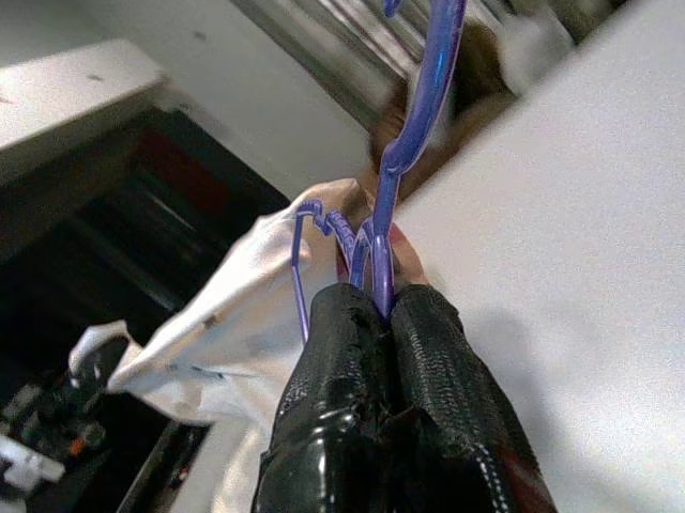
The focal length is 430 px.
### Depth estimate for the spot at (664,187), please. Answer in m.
about 0.296 meters

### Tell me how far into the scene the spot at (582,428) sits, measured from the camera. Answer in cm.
about 23.1 centimeters

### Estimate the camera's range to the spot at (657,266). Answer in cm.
about 25.9 centimeters

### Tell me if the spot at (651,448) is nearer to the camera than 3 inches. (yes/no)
no

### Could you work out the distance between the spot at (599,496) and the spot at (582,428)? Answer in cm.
about 3.6 centimeters

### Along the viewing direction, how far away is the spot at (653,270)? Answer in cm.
about 25.9 centimeters

